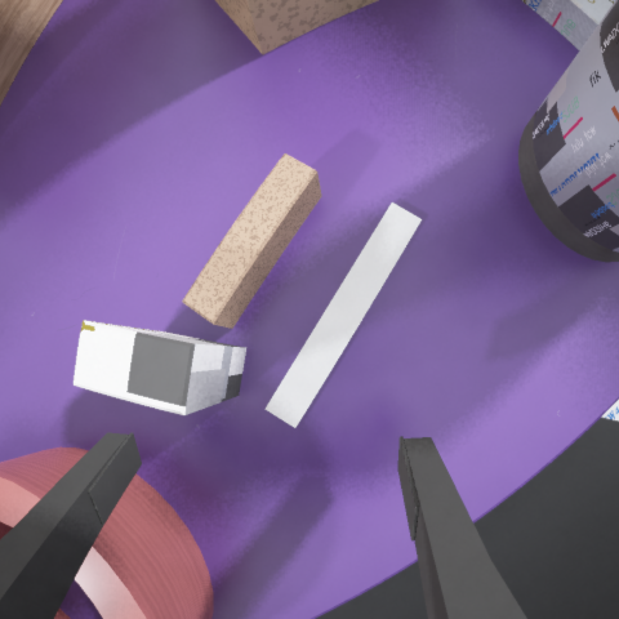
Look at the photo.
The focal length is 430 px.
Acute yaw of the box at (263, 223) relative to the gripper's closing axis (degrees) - 56 degrees
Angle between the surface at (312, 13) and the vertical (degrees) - 0 degrees
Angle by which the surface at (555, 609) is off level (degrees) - 90 degrees
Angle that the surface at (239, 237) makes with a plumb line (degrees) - 90 degrees
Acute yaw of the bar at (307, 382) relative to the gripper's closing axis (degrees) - 57 degrees
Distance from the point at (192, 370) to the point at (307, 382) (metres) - 0.05 meters
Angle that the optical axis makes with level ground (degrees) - 82 degrees
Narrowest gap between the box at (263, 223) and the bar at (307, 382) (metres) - 0.02 meters
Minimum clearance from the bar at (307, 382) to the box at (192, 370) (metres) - 0.01 meters
